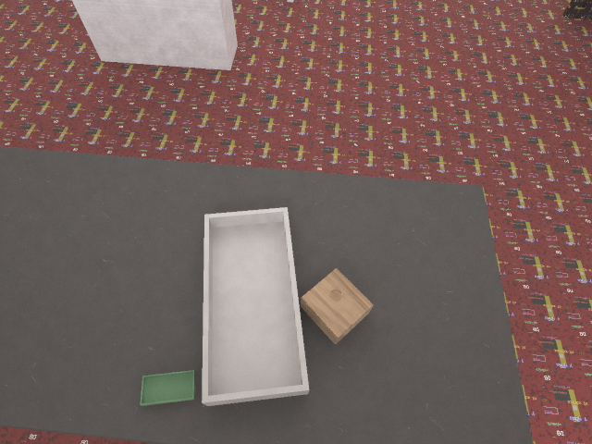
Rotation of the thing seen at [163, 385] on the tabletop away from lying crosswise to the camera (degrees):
6
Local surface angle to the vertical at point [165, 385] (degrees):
90
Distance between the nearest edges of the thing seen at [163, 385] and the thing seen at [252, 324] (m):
0.019
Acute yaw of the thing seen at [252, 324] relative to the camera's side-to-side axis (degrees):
84
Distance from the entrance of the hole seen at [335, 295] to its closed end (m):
0.005
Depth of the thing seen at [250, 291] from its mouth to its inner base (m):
0.036
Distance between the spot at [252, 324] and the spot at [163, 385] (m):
0.164
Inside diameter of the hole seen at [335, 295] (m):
0.021
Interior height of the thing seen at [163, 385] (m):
0.009
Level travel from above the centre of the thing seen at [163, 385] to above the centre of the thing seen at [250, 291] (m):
0.185
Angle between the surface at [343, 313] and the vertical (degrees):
90
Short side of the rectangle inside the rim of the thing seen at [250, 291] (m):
0.137
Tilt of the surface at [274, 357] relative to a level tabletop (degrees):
0
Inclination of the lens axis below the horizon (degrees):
59
